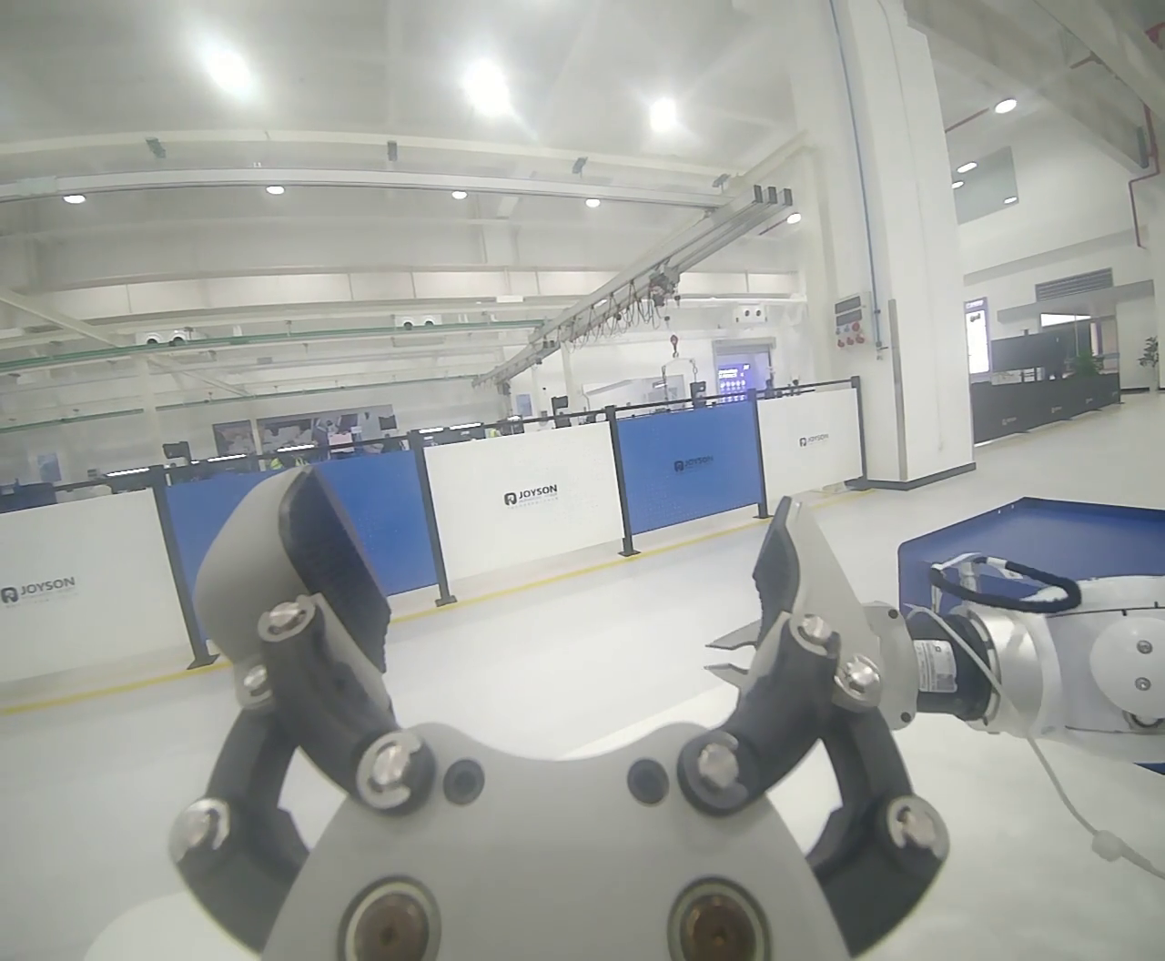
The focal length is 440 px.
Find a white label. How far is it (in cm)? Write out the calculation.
Position in the image: (936, 659)
Edge pixels: (933, 639), (939, 693)
Apparent span = sqrt((939 - 933)^2 + (693 - 639)^2) = 54 px
Physical span: about 3.1 cm
Depth = focal length * physical span / apparent span = 440 * 3.1 / 54 = 25.3 cm
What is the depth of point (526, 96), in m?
3.779
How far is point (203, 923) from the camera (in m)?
0.373
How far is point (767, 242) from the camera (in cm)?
528.2
